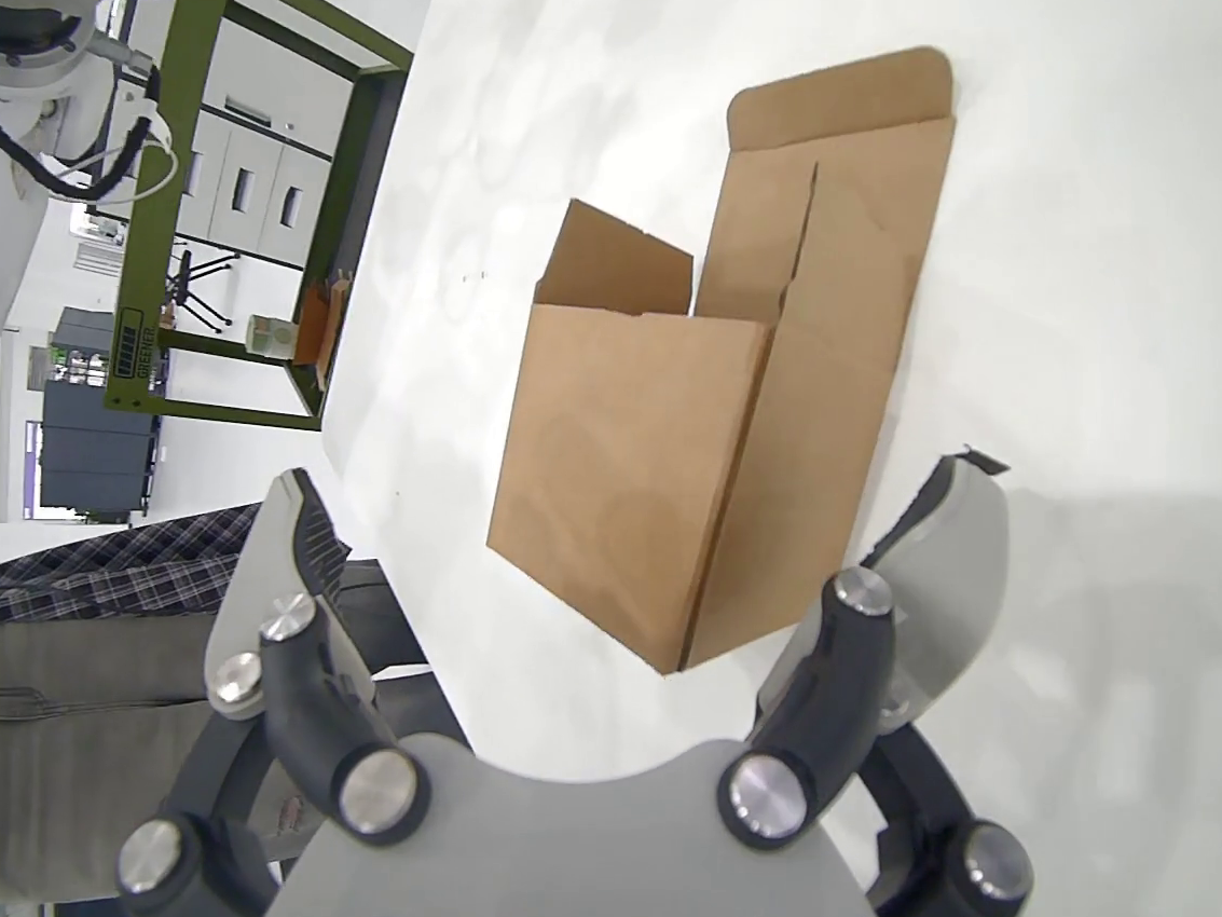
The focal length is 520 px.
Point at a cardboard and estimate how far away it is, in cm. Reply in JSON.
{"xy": [683, 480], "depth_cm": 13.0}
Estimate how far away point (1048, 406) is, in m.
0.133
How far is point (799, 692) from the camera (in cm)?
7.1
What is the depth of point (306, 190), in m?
1.413
